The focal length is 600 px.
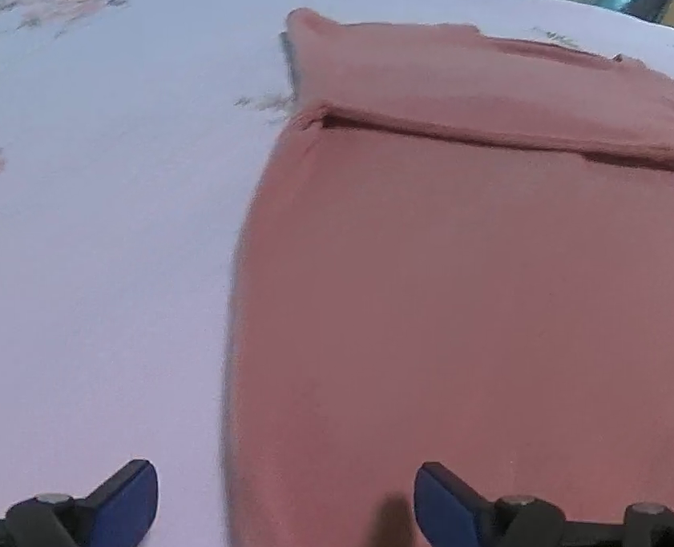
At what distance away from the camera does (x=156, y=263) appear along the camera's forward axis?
0.230 meters

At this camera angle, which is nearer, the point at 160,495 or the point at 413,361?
the point at 160,495

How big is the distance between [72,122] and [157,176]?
90 mm

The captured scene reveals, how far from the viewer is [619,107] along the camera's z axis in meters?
0.415

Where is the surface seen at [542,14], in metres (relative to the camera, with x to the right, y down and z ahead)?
(0.245, -0.309, 0.632)

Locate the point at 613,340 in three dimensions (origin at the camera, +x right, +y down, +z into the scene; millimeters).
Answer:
(112, 25, 222)

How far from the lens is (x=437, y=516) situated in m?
0.123

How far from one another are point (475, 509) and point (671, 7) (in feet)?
5.814

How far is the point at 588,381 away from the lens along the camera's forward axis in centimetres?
20.5

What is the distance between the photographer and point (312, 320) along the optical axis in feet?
0.702

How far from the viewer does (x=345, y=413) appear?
0.184 m

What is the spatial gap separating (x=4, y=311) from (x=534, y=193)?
25.5 centimetres

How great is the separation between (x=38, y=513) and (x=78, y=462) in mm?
77

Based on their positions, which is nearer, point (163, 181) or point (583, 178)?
point (163, 181)

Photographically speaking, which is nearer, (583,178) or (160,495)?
(160,495)

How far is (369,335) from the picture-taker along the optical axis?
21.1 centimetres

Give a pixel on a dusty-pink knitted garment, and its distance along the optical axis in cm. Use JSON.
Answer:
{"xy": [583, 309], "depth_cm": 23.5}

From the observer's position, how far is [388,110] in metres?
0.343
